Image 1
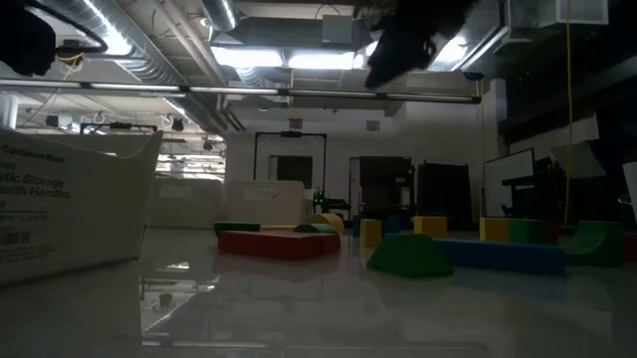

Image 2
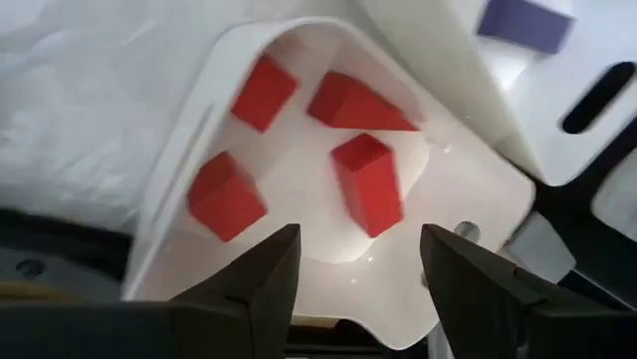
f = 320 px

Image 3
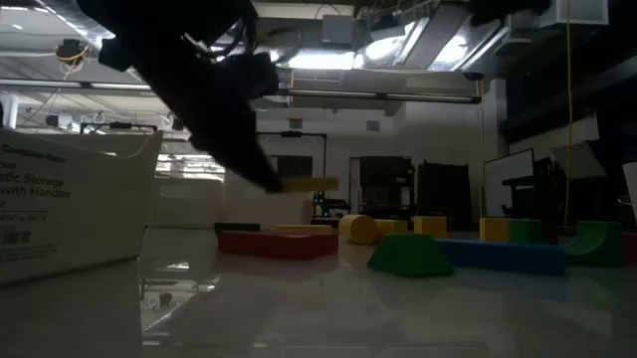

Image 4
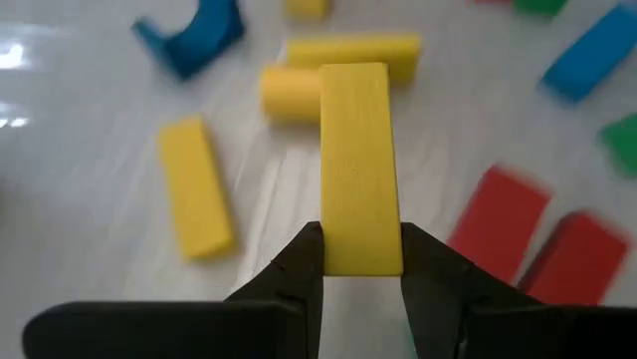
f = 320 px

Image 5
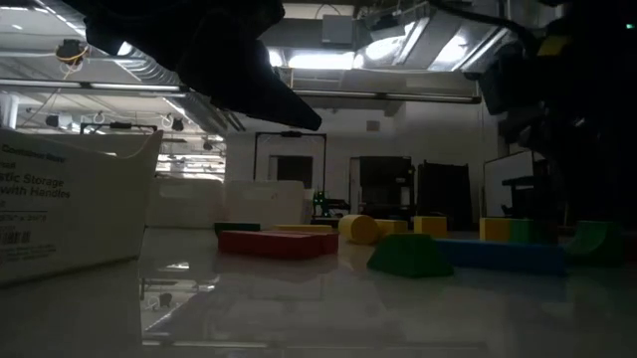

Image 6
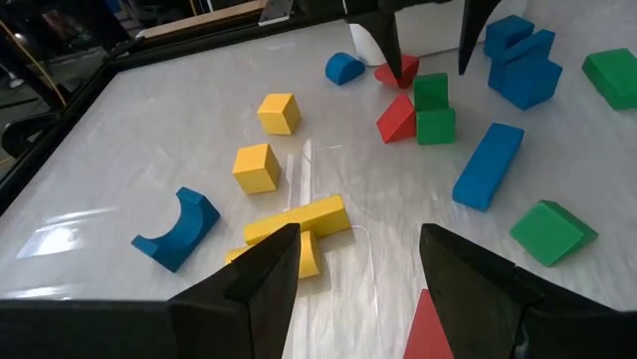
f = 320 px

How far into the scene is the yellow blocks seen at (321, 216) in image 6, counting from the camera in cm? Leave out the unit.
22.8
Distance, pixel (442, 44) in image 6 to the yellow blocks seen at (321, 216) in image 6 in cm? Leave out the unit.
24.9
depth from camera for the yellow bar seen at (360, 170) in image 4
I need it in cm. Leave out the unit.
10.4
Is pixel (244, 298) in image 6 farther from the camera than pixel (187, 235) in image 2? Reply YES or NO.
NO
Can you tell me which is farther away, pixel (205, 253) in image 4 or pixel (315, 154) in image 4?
pixel (315, 154) in image 4
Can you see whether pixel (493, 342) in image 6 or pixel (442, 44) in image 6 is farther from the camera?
pixel (442, 44) in image 6
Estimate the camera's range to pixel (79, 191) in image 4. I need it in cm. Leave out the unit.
17.9
